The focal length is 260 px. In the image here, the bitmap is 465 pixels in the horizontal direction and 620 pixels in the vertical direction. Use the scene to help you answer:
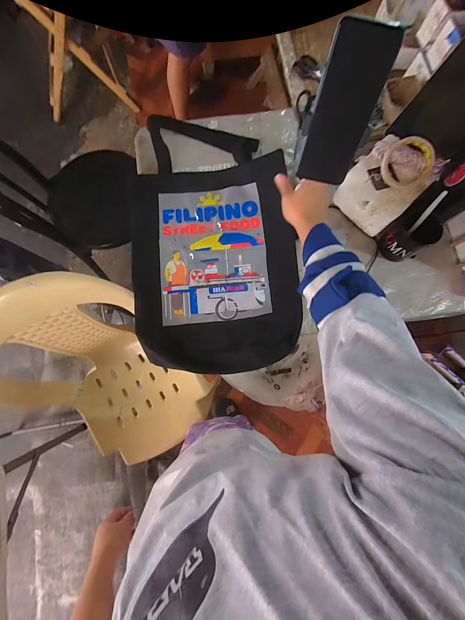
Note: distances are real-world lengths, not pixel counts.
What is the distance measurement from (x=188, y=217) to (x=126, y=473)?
1267 millimetres

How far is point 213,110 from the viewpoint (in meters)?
1.859

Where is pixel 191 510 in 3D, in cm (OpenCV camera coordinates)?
(-5.0, 24.5, 31.6)

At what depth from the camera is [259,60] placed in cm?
154.8

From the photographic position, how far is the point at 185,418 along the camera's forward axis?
85.4 cm

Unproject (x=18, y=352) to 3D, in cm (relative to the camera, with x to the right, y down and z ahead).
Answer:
(-111.9, 22.2, 135.6)

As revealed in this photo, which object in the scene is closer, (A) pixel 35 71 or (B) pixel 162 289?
(B) pixel 162 289

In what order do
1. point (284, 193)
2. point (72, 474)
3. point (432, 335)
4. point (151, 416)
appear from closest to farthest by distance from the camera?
point (284, 193) → point (151, 416) → point (432, 335) → point (72, 474)

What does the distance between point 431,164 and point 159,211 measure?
1.921ft

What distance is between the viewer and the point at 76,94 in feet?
5.150

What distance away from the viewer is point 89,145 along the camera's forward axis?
5.337 feet

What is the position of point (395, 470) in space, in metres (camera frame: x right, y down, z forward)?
(0.104, 0.101, 0.164)

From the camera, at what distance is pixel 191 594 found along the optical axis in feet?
0.647

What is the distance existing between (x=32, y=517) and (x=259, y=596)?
1.727 meters

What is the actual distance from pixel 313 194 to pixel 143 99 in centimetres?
182.4

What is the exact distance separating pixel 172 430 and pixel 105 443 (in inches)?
9.00

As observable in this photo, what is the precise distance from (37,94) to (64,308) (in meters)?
1.889

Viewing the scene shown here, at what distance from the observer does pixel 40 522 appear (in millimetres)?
1258

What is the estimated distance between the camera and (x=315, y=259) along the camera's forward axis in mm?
395

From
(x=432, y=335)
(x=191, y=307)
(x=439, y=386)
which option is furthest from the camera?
(x=432, y=335)

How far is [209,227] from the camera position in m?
0.641

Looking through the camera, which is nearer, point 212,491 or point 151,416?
point 212,491
